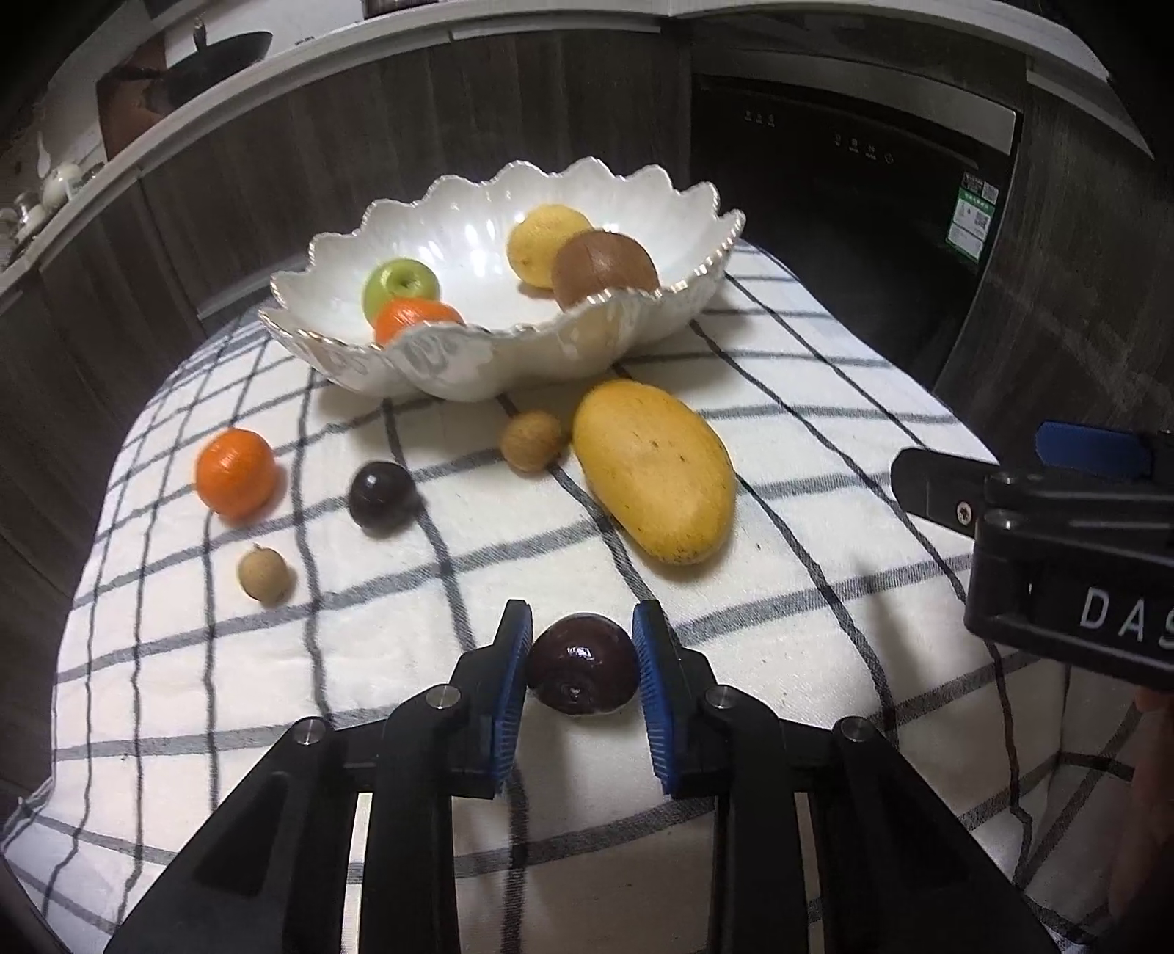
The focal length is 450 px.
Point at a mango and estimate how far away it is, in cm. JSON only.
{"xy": [654, 461], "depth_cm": 14.8}
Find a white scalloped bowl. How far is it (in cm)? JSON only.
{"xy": [515, 336], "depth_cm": 15.2}
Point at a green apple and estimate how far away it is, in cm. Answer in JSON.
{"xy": [401, 276], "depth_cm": 22.2}
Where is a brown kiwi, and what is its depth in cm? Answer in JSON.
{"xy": [596, 260], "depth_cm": 20.3}
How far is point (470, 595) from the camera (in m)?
0.156
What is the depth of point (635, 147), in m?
0.646
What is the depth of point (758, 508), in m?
0.170
